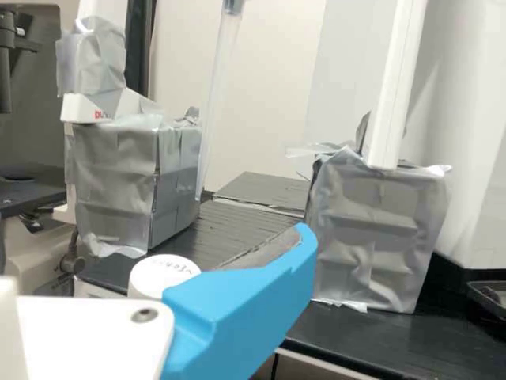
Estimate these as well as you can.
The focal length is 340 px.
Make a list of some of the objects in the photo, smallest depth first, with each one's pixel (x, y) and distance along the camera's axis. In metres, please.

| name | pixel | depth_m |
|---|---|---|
| silver wrapped box | [376, 231] | 0.260 |
| clear plastic tube | [230, 21] | 0.268 |
| silver wrapped box | [134, 177] | 0.313 |

